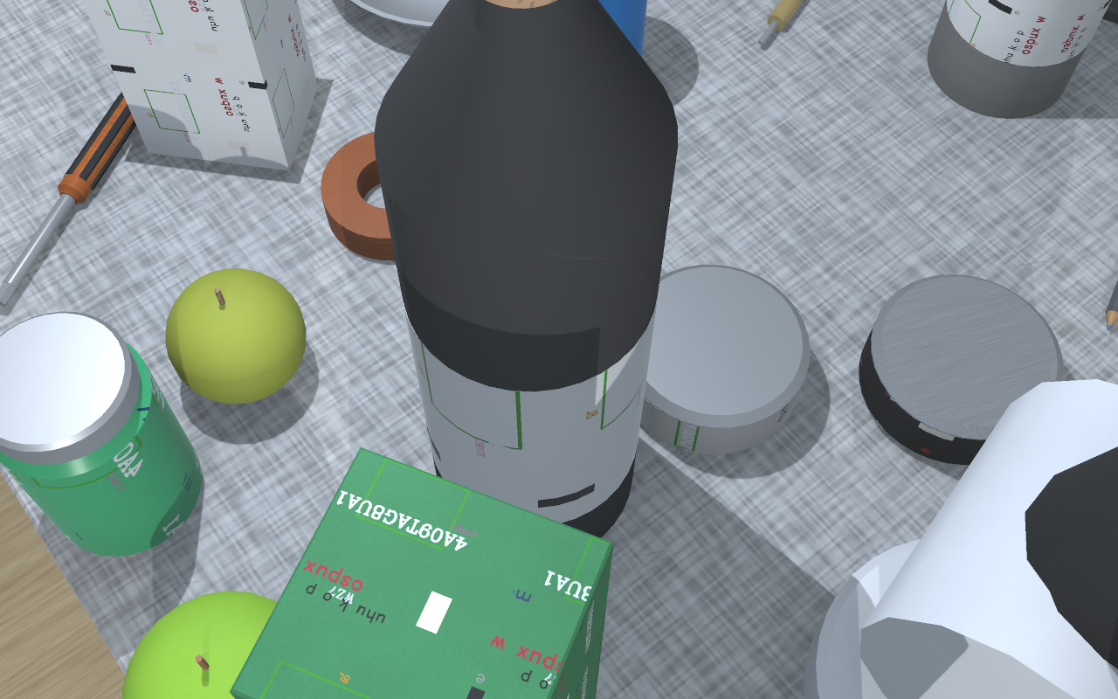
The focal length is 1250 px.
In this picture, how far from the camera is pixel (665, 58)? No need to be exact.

Around 0.69m

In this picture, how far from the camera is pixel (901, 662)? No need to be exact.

Around 0.39m

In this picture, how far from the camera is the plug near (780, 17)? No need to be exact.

Around 0.69m

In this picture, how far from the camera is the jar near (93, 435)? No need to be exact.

Around 0.46m

